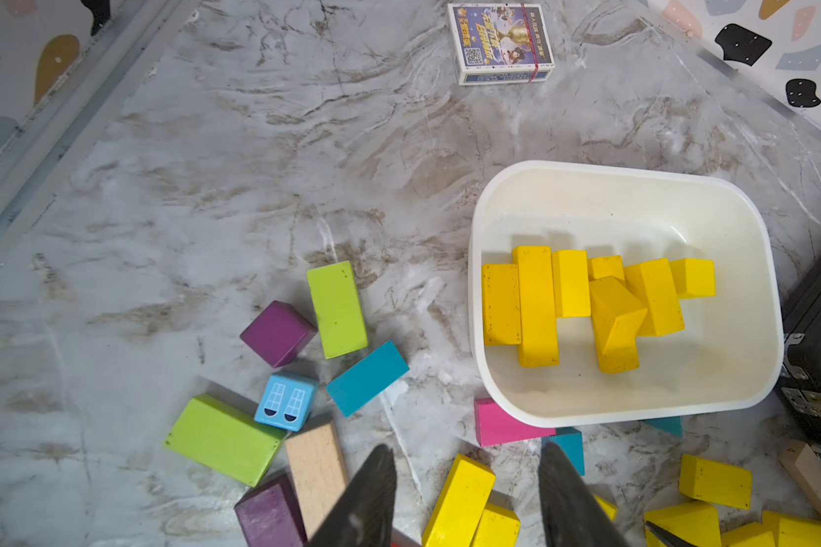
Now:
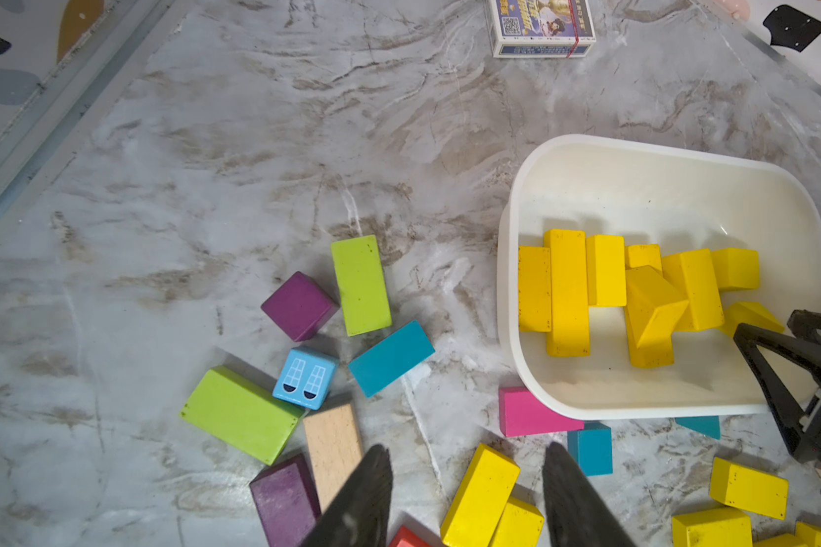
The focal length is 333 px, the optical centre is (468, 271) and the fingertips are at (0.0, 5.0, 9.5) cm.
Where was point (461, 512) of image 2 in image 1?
[441, 520]
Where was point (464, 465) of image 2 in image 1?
[443, 475]
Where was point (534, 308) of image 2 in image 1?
[503, 322]
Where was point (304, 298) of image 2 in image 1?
[282, 325]
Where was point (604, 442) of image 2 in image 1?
[576, 446]
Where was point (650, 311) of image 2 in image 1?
[611, 320]
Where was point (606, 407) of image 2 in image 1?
[575, 413]
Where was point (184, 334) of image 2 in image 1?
[166, 365]
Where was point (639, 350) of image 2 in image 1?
[605, 356]
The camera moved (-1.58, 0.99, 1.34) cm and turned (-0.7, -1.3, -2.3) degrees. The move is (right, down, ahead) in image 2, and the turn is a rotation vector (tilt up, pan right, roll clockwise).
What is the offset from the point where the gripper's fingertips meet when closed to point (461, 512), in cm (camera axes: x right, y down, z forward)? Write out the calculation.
Match in image 1: (441, 520)
Lens distortion: small
Corrected for the turn = (441, 520) rotated by (0.7, 1.3, 2.3) degrees = (439, 512)
Disparity in x = 439 − 461 = -22 px
Pixels from centre = 439 − 468 = -29 px
Depth = (focal length × move right − pixels from centre × move ahead) ÷ disparity = (333 × (-1.58) − (-29) × 1.34) ÷ (-22) = (-526.14 − (-38.86)) ÷ (-22) = -487.28 ÷ (-22) = 22.1 cm
Right of the camera ≈ -0.5 cm
Down from the camera ≈ 14.9 cm
From the fingertips = (right, down, depth) − fingertips = (-0.5, 14.9, 22.1) − (0.0, 5.0, 9.5) = (-0.5, 9.9, 12.6) cm
Between the fingers? no
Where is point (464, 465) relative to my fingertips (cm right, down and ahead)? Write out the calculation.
Match in image 1: (443, 475)
Lens distortion: small
Corrected for the turn = (443, 475) rotated by (0.7, 1.3, 2.3) degrees = (443, 468)
Disparity in x = 443 − 464 = -21 px
Pixels from centre = 443 − 468 = -25 px
Depth = (focal length × move right − pixels from centre × move ahead) ÷ disparity = (333 × (-1.58) − (-25) × 1.34) ÷ (-21) = (-526.14 − (-33.5)) ÷ (-21) = -492.64 ÷ (-21) = 23.5 cm
Right of the camera ≈ -0.3 cm
Down from the camera ≈ 12.8 cm
From the fingertips = (right, down, depth) − fingertips = (-0.3, 12.8, 23.5) − (0.0, 5.0, 9.5) = (-0.3, 7.8, 14.0) cm
Between the fingers? no
